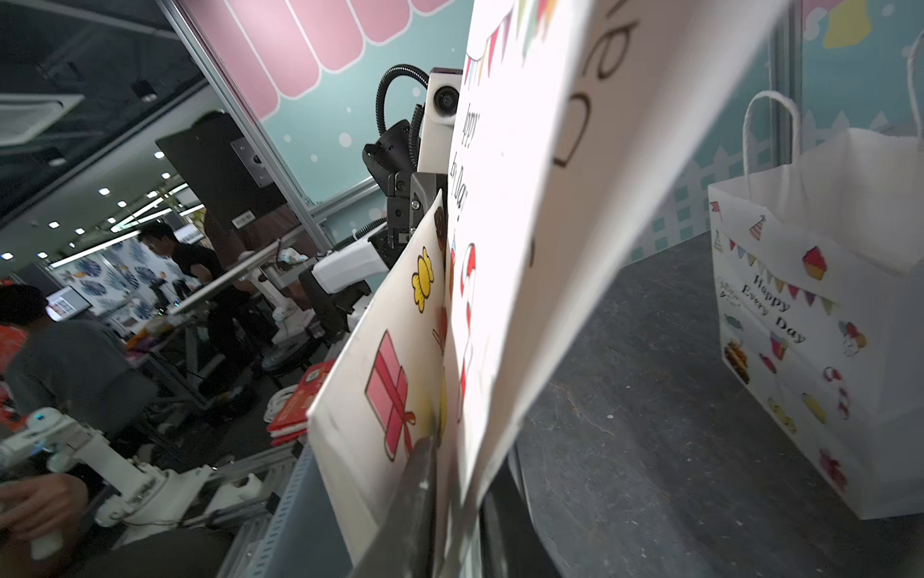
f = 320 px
Q: Am I, at my fingertips, closer than 60 centimeters to the bag at [819, 299]? Write 1 for yes and 0 for no.
A: 1
